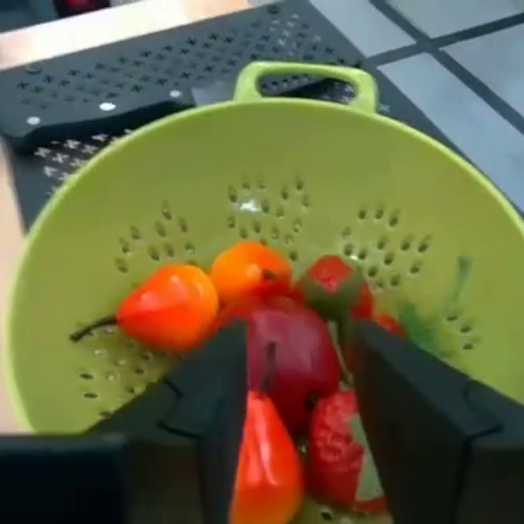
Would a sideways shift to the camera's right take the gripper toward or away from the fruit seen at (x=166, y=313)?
away from
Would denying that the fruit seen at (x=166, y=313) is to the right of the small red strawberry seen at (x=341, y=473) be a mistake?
no
